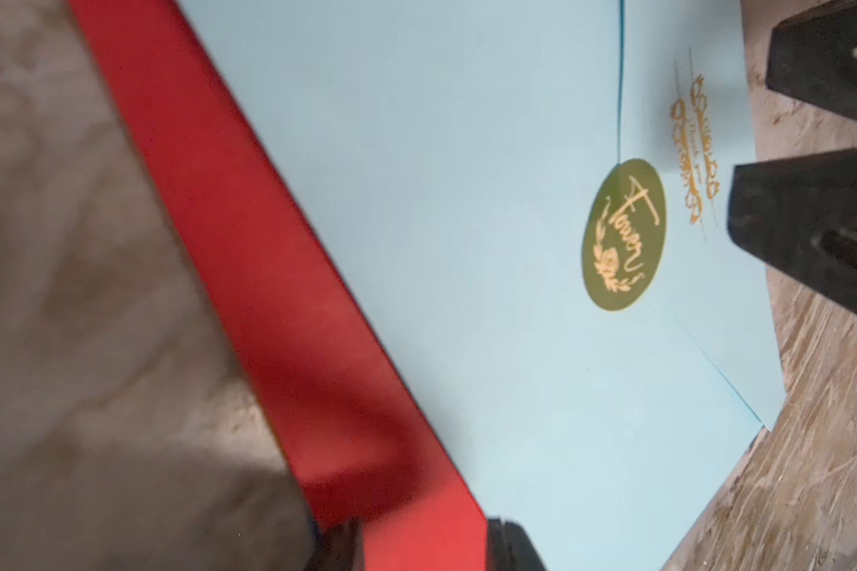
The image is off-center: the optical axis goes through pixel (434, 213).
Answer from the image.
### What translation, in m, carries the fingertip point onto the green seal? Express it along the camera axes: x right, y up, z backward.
[0.045, 0.052, -0.031]

